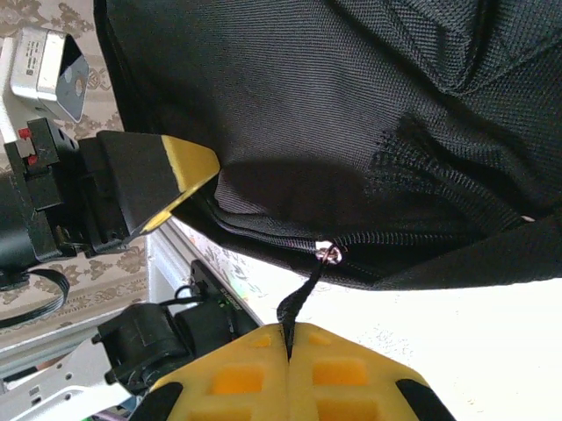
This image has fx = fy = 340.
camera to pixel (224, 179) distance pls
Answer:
220 mm
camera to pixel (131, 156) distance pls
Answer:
193 mm
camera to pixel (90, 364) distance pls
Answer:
342 mm
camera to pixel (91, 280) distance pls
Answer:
661 mm
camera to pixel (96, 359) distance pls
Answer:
346 mm
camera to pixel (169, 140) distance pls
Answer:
198 mm
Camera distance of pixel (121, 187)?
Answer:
190 mm
